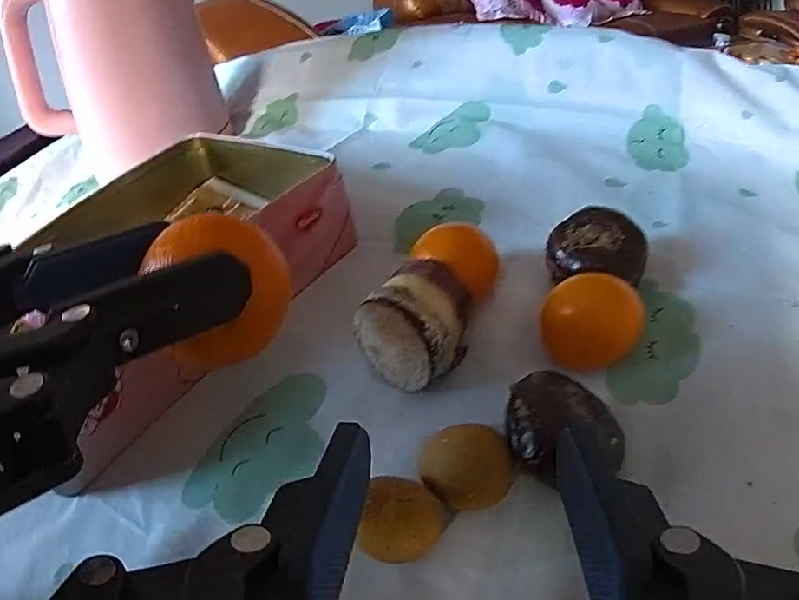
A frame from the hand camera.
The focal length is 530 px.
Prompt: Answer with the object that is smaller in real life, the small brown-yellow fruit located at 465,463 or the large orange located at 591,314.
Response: the small brown-yellow fruit

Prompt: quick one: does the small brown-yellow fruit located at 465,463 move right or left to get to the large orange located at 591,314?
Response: right

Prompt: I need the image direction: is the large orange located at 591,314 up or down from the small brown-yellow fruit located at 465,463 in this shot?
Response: up

